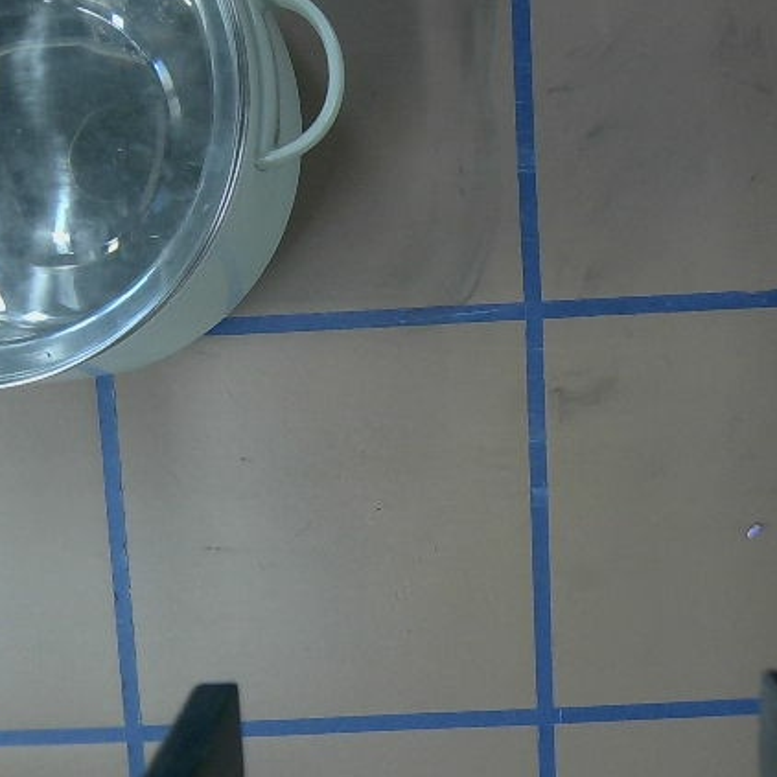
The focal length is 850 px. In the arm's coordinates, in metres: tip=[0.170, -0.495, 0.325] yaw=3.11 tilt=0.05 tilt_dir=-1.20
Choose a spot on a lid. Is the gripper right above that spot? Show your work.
Lid: pixel (43, 159)
Where the gripper would land: (465, 451)
Error right in the image ~ -0.176 m
Error up in the image ~ 0.144 m
Image right, in the arm's axes = (cos(yaw), sin(yaw)) = (cos(3.11), sin(3.11)) = (-1.000, 0.032)
Image up, in the arm's axes = (-sin(yaw), cos(yaw)) = (-0.032, -1.000)
Move = error right * image right + error up * image up = -0.176 * (-1.000, 0.032) + 0.144 * (-0.032, -1.000) = (0.171, -0.150) m
Goal = tip + move = (0.170, -0.495) + (0.171, -0.150) = (0.341, -0.645) m
Distance to move = sqrt(0.171**2 + (-0.150)**2) = 0.227 m
Lined up (within 0.02 m)? 0.227 >= 0.02, so no
